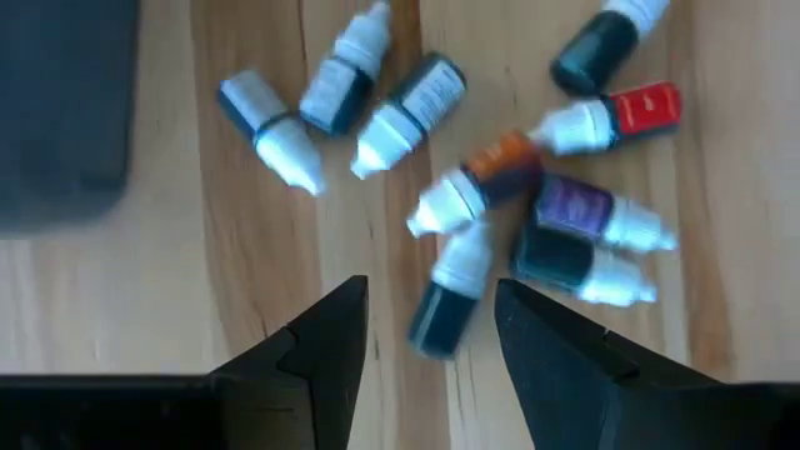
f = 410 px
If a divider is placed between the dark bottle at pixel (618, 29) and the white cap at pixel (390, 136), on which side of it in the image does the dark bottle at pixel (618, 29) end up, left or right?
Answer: right
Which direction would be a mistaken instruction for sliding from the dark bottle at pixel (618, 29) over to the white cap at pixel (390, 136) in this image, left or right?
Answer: right
